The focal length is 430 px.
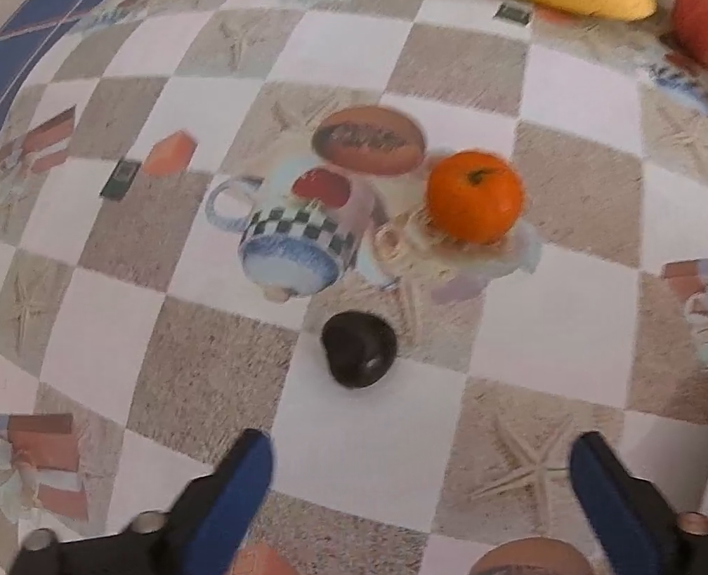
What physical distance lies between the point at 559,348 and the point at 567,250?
0.042 metres

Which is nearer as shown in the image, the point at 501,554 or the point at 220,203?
the point at 501,554

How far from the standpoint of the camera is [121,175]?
0.207 metres

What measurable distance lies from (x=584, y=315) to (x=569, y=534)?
88 mm

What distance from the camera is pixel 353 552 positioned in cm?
13.7

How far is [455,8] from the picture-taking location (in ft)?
0.710

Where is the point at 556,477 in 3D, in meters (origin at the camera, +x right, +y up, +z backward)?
(0.074, -0.071, -0.136)

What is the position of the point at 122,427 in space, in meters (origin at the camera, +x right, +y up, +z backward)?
(-0.104, -0.059, -0.163)

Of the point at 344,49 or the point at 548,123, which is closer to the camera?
the point at 548,123

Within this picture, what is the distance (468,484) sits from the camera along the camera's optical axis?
14.1cm

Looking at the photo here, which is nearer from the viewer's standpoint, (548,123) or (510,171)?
(510,171)

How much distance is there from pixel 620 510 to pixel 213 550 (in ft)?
0.263

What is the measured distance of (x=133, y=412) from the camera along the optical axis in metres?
0.165

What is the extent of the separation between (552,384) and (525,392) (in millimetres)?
11

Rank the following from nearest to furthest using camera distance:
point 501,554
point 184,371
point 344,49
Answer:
point 501,554 < point 184,371 < point 344,49

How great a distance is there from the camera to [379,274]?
0.559ft

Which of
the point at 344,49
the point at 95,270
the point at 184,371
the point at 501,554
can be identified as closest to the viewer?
the point at 501,554

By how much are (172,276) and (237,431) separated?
75 mm

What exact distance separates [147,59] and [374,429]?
0.264 meters

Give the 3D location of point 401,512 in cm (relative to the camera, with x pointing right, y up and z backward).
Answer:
(1.5, -8.1, -14.0)

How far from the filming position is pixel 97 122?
0.224 m

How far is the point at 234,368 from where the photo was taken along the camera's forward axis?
0.166 metres

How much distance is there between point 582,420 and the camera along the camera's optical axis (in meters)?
0.142
